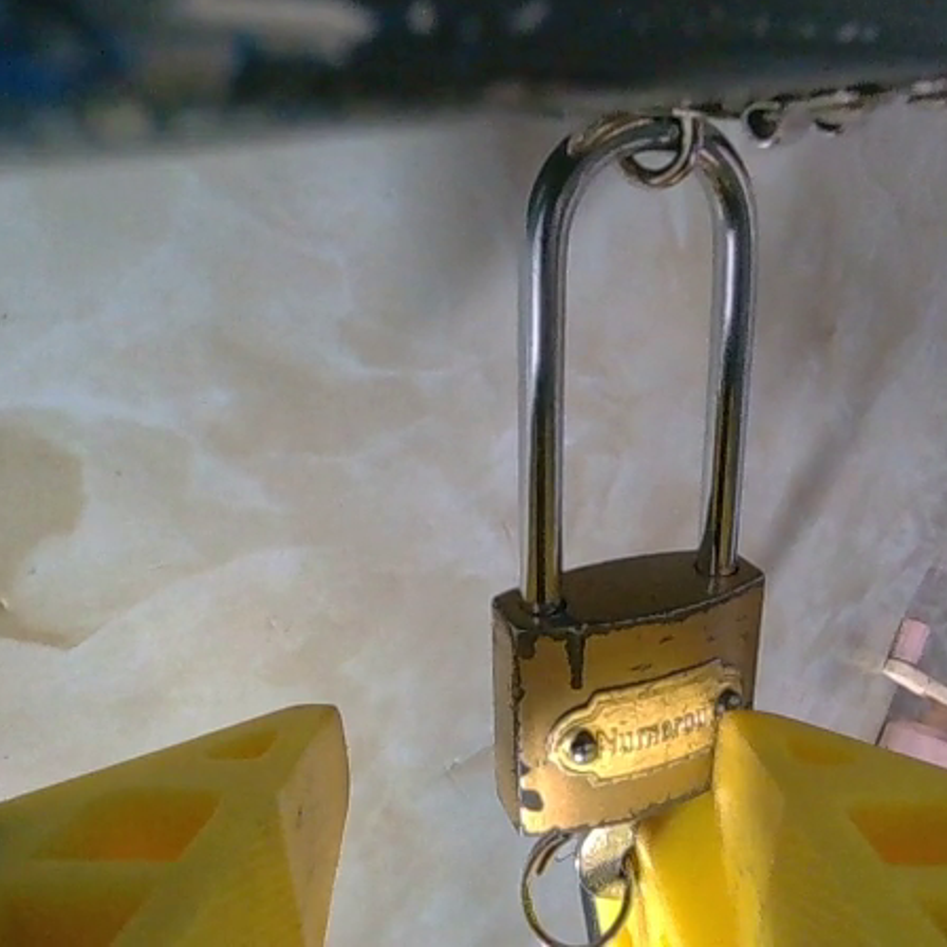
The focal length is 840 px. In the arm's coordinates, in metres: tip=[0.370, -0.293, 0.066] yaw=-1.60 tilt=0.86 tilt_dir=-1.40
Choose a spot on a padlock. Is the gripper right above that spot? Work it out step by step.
Padlock: at (624, 656)
Where the gripper would land: (530, 750)
Offset right in the image ≈ 0.010 m
Offset up in the image ≈ 0.010 m
Image right, in the arm's axes = (cos(yaw), sin(yaw)) = (cos(-1.60), sin(-1.60)) = (-0.029, -1.000)
Image up, in the arm's axes = (-sin(yaw), cos(yaw)) = (1.000, -0.029)
Move = offset right * image right + offset up * image up = 0.010 * (-0.029, -1.000) + 0.010 * (1.000, -0.029) = (0.010, -0.010) m
Target = tip + move = (0.370, -0.293) + (0.010, -0.010) = (0.380, -0.303) m
Distance to move = sqrt(0.010^2 + (-0.010)^2) = 0.014 m
Lined up (within 0.02 m)? 0.014 < 0.02, so yes
